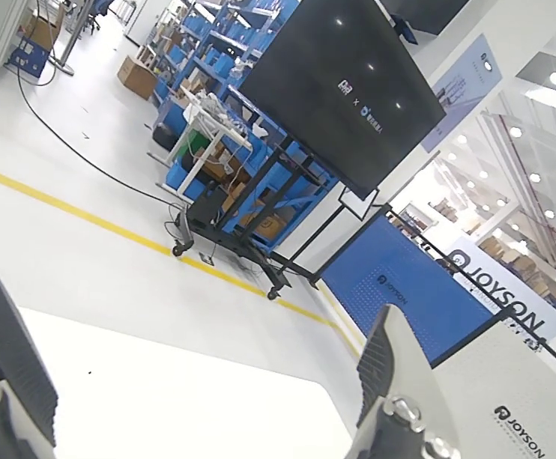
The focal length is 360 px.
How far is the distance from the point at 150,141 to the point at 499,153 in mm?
6511

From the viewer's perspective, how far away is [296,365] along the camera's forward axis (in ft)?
7.871

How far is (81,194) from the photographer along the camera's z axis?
212.1 cm

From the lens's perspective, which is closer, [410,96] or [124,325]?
[124,325]

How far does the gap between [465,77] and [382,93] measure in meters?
1.298

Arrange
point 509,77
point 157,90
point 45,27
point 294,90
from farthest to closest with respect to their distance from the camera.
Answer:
point 157,90
point 509,77
point 45,27
point 294,90

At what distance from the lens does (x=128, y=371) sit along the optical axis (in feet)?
1.399

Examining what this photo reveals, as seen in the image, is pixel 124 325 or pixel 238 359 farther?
pixel 238 359

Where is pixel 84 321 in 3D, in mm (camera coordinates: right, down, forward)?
(-799, 372, 1343)

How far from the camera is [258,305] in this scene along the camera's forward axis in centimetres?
268.9

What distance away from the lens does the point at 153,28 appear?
669.4 cm

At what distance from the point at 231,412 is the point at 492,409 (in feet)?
9.691

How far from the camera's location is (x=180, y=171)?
336.1 centimetres

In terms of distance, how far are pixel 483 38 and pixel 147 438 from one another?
12.521 feet

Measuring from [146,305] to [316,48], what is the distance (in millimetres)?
1694

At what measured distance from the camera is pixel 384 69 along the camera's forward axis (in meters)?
2.477

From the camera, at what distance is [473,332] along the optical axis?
3.041m

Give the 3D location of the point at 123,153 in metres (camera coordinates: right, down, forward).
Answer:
(-1.397, -0.711, 3.208)

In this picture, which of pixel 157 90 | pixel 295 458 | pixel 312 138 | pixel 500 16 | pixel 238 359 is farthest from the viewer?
pixel 157 90

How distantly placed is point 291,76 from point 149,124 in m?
2.950

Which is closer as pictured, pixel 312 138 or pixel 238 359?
pixel 238 359

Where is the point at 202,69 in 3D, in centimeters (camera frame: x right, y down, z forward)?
(-97.2, -204.9, 483.6)

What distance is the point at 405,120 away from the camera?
2775 millimetres
